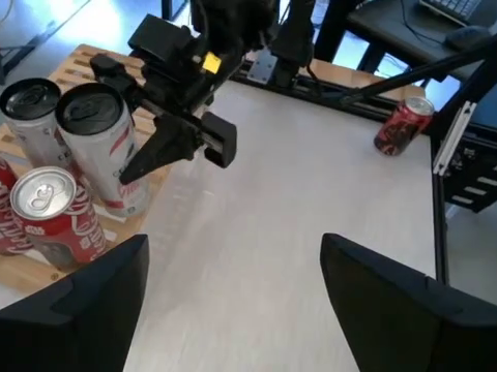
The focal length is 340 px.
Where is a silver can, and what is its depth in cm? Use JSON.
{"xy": [30, 97], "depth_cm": 30.3}
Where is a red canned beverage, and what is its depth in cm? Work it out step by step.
Location: (51, 200)
Edge pixels: (29, 237), (90, 197)
Span in the image = sqrt((90 - 29)^2 + (237 - 197)^2) = 73 px
Real span: about 6.0 cm
Depth = focal length * real span / span in the image = 340 * 6.0 / 73 = 27.9 cm
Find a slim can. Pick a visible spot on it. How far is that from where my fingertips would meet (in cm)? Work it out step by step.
Where the fingertips would meet: pixel (231, 248), depth: about 11.0 cm
Slim can: pixel (95, 120), depth: about 28.7 cm
Forward = object depth - fingertip depth = 28.7 - 11.0 = 17.7 cm
Right of the fingertips: about -10.0 cm
Down from the fingertips: about -7.8 cm
Distance = sqrt(forward^2 + right^2 + down^2) = sqrt(17.7^2 + (-10.0)^2 + (-7.8)^2) = 21.8 cm
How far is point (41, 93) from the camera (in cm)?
30.6
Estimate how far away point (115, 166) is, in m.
0.31
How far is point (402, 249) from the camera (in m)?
0.60
